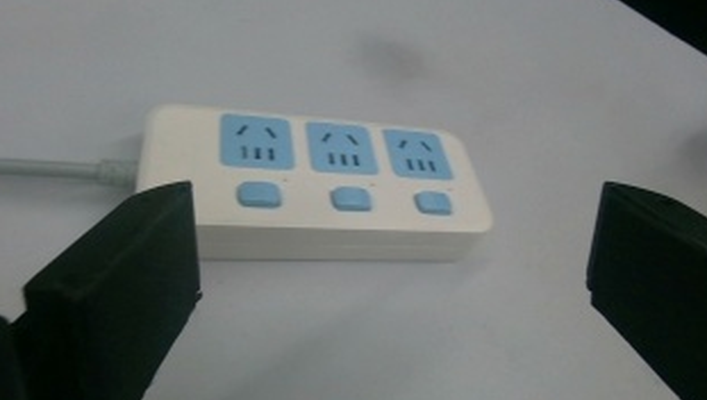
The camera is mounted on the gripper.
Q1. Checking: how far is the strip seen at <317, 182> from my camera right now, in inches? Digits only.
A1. 9

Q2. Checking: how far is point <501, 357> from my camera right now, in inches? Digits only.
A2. 9

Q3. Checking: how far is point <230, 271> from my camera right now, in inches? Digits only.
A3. 9

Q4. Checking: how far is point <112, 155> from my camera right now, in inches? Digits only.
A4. 10

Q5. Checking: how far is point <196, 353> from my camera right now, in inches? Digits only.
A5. 8

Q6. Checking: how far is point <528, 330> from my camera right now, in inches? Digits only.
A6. 10

